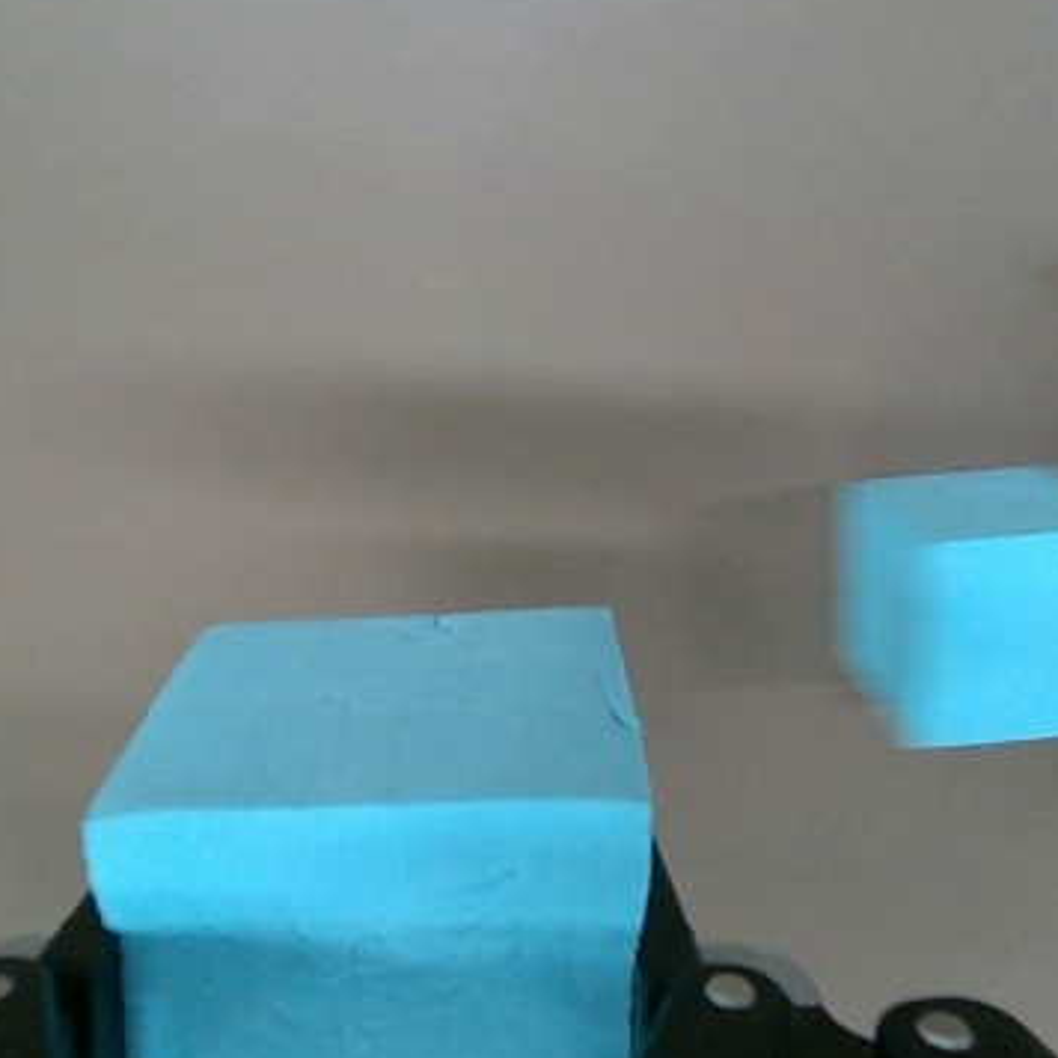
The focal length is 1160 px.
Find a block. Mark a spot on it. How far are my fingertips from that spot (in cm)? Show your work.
Where the fingertips would meet: pixel (394, 879), depth ≈ 16.4 cm
Block: pixel (370, 830), depth ≈ 12.4 cm
Ahead = object depth − fingertip depth = 12.4 − 16.4 = -4.0 cm
Right of the fingertips ≈ 0.0 cm
Down from the fingertips ≈ -2.1 cm
Total distance = √(ahead² + right² + down²) = √((-4.0)² + 0.0² + (-2.1)²) = 4.5 cm
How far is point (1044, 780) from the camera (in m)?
0.387
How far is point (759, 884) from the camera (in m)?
0.396
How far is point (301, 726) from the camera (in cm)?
14.5
